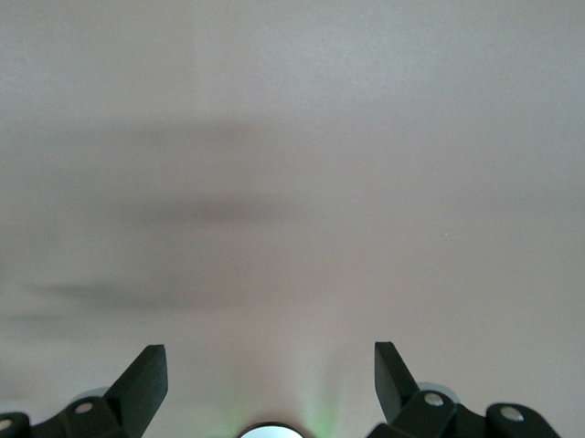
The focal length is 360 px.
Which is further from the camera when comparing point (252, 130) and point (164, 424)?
point (164, 424)

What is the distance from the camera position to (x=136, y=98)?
1.520ft

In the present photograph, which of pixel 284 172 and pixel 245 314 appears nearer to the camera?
pixel 284 172

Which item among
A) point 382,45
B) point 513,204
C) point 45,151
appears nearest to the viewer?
point 382,45

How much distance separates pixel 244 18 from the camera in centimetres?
43.6

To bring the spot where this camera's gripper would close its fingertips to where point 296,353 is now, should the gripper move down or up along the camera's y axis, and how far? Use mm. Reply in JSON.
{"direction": "down", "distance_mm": 173}

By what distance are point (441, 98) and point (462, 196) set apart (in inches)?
5.91

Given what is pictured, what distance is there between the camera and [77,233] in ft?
1.72

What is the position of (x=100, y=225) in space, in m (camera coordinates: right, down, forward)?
(-0.290, 0.008, 0.523)

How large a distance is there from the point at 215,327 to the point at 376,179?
13.99 inches

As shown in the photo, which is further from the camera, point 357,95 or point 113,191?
point 113,191

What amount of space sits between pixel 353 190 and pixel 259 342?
30.7 cm

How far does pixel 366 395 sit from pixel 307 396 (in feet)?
0.36

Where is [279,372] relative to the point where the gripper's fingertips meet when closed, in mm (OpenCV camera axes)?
(-17, 213, 467)

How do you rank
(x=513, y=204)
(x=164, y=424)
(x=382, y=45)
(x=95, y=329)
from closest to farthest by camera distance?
(x=382, y=45), (x=513, y=204), (x=95, y=329), (x=164, y=424)

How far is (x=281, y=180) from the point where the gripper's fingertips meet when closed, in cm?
36.5

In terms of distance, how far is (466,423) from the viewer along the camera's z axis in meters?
0.10

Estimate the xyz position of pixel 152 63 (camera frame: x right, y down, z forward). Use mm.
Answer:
(-183, -201, 450)

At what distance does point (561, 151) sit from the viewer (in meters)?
0.51

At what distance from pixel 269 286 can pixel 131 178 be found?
263 mm

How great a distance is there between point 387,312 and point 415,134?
0.29 meters

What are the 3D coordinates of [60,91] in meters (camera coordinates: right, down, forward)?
(-0.306, -0.168, 0.457)

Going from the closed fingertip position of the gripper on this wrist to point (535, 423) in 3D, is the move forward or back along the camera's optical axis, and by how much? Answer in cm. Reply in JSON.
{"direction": "back", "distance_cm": 7.3}

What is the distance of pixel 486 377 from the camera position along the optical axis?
0.65 meters

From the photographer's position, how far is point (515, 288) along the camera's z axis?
587mm

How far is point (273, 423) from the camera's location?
67.2 cm

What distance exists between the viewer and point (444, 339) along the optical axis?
61.9cm
